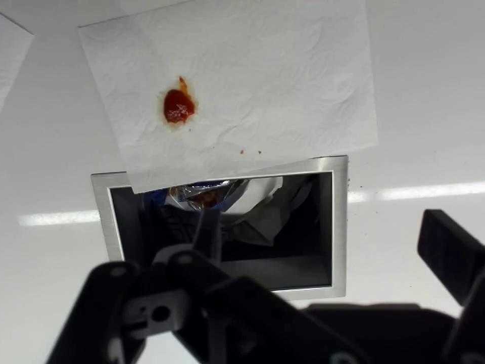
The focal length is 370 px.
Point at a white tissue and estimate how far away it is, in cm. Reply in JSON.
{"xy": [270, 57], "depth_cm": 37.5}
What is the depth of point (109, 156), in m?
0.411
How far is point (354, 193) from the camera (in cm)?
42.8
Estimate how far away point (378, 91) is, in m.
0.387
